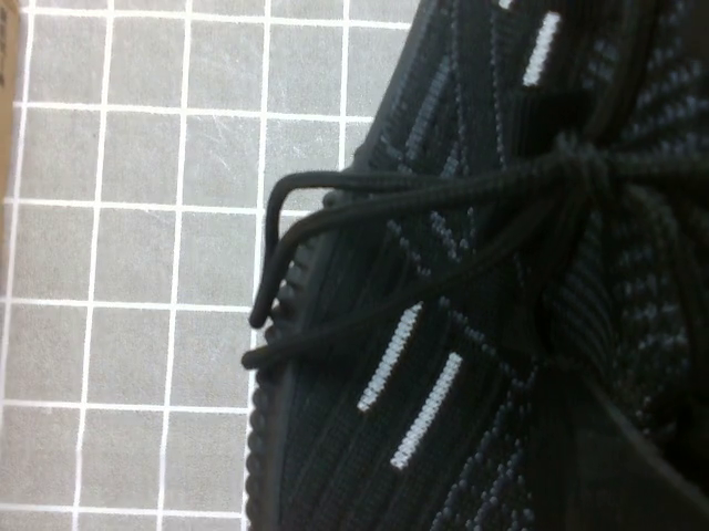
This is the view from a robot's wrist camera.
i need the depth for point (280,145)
32.7 cm
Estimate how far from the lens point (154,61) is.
33.1 cm
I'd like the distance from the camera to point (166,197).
32.5 cm
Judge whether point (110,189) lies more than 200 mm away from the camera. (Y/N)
Y
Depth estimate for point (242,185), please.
32.6 cm
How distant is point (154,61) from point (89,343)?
14.0 cm
